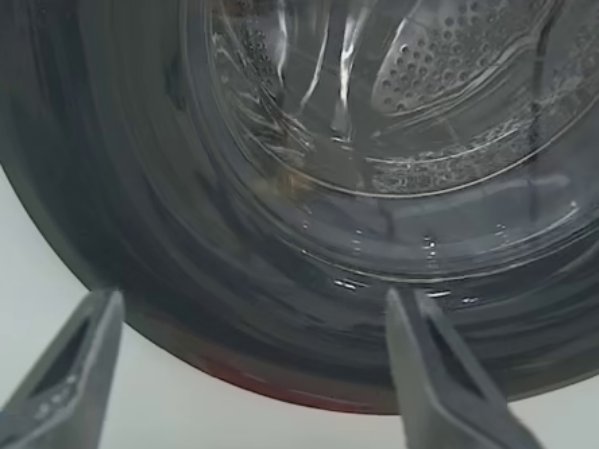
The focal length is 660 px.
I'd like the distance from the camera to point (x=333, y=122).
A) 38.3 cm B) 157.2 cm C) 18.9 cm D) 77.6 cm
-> A
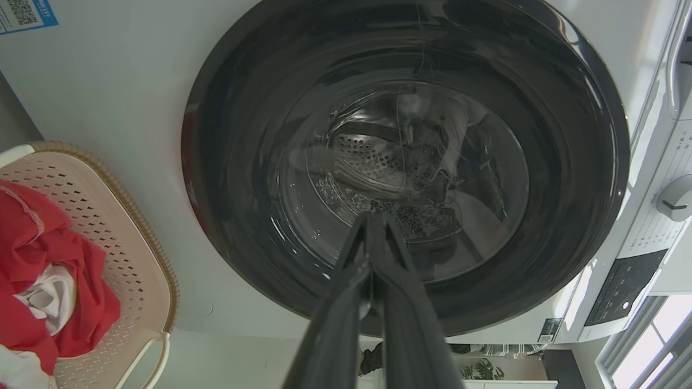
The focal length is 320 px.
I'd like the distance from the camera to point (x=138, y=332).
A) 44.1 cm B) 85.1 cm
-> A
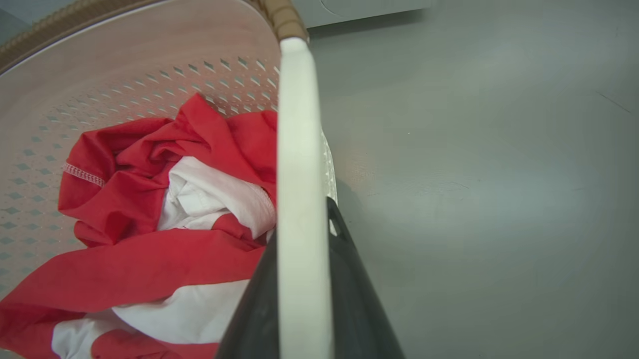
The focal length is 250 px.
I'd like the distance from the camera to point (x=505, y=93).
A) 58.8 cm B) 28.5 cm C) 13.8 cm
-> B
